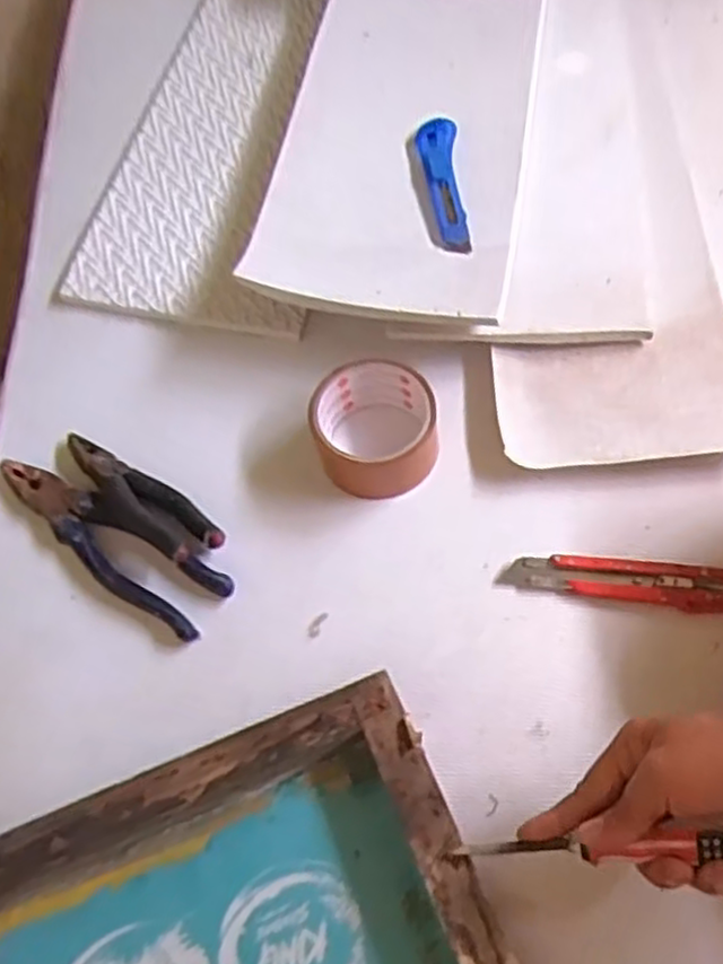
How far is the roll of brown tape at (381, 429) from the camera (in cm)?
58.2
